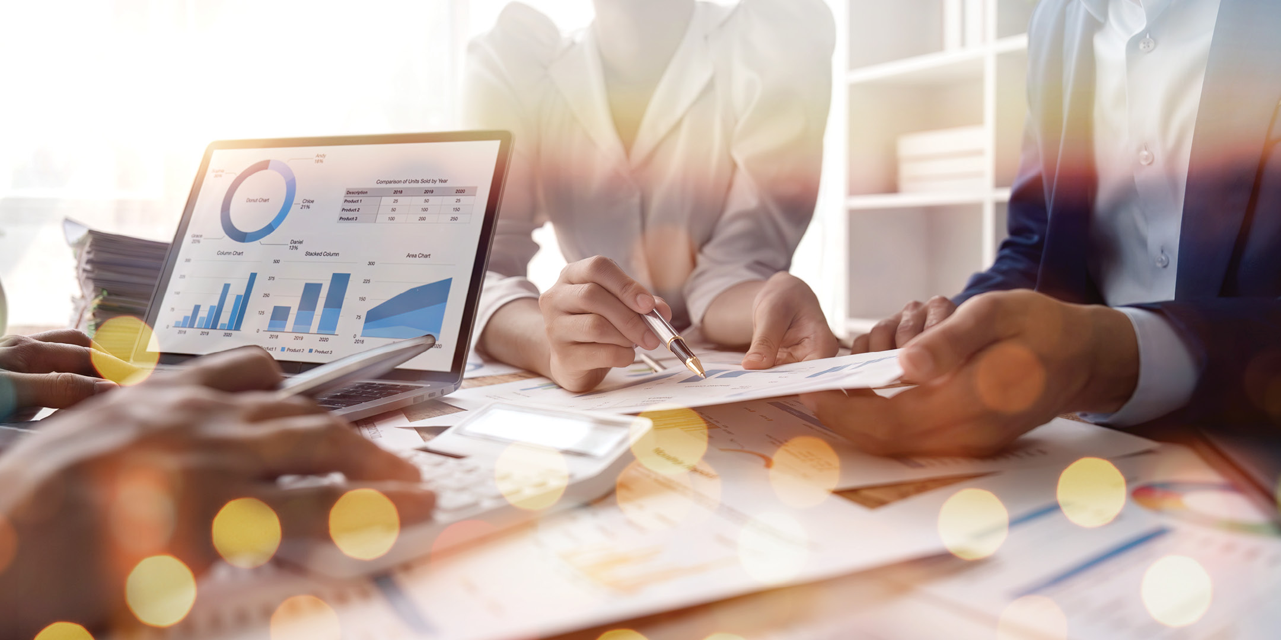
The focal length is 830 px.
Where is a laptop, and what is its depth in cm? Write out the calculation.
Pixel: (335, 256)
Edges: (156, 290), (494, 223)
Size in pixels = √((494 - 156)² + (290 - 223)²) = 345 px
True size ≈ 27.8 cm
Distance = focal length × true size / size in pixels = 830 × 27.8 / 345 = 66.9 cm
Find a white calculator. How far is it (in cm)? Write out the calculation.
Pixel: (494, 477)
Edges: (284, 560), (649, 419)
Size in pixels = √((649 - 284)² + (560 - 419)²) = 391 px
True size ≈ 18.2 cm
Distance = focal length × true size / size in pixels = 830 × 18.2 / 391 = 38.6 cm
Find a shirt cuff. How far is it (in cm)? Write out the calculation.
Pixel: (1154, 373)
Edges: (1140, 422), (1167, 323)
Size in pixels = √((1167 - 1140)² + (422 - 323)²) = 103 px
True size ≈ 6.0 cm
Distance = focal length × true size / size in pixels = 830 × 6.0 / 103 = 48.3 cm
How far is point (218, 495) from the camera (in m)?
0.307
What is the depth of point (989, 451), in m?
0.441
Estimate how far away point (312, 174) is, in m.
0.701
